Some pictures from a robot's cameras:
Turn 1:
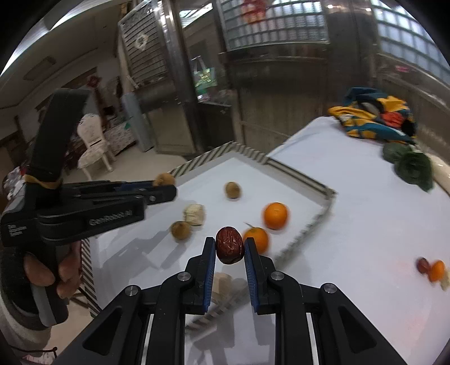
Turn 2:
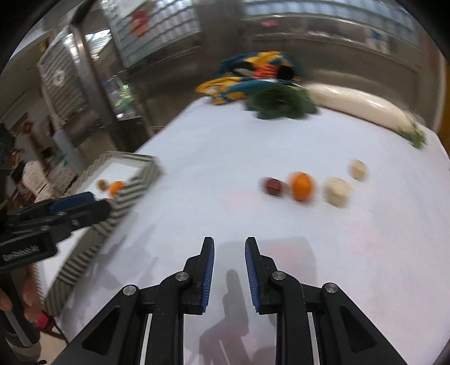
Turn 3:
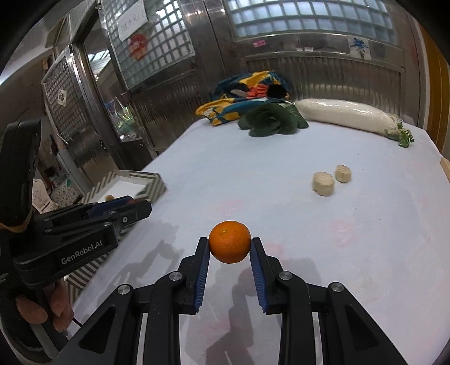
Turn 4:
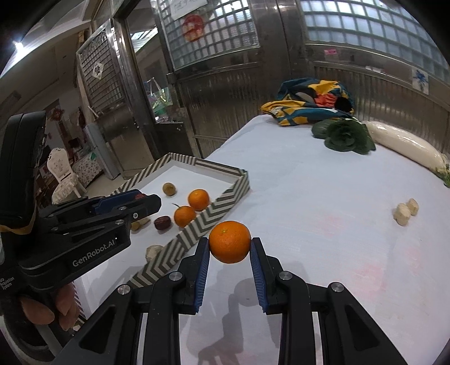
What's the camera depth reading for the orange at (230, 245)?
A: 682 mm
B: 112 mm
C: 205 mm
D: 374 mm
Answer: B: 112 mm
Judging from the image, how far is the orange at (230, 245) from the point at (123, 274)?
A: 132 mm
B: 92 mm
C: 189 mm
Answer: C: 189 mm
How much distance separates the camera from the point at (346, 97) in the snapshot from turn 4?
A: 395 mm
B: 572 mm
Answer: A: 395 mm
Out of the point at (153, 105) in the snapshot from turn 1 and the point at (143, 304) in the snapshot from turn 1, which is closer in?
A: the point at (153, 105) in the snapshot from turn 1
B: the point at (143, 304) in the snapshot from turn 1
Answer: B: the point at (143, 304) in the snapshot from turn 1
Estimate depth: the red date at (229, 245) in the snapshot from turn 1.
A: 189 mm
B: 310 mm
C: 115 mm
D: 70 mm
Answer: C: 115 mm
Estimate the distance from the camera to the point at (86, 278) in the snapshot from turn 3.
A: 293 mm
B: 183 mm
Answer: B: 183 mm
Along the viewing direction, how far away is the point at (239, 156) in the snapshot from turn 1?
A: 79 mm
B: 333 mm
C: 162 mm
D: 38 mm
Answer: B: 333 mm
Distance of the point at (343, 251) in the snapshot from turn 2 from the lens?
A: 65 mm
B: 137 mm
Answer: B: 137 mm
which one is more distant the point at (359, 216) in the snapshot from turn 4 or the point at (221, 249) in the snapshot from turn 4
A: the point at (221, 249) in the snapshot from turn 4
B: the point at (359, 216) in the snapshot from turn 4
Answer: B: the point at (359, 216) in the snapshot from turn 4
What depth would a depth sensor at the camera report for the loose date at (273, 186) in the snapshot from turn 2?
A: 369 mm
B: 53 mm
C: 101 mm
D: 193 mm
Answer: D: 193 mm
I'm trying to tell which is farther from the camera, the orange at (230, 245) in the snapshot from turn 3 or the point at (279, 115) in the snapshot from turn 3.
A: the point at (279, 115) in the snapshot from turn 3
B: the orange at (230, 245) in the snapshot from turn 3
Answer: A: the point at (279, 115) in the snapshot from turn 3
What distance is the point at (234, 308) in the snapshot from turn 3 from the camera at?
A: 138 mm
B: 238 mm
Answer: A: 138 mm
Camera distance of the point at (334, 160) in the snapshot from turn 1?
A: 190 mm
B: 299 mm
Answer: B: 299 mm
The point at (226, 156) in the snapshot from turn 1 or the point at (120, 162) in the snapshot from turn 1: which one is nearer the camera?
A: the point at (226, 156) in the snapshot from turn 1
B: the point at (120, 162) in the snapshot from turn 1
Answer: A: the point at (226, 156) in the snapshot from turn 1
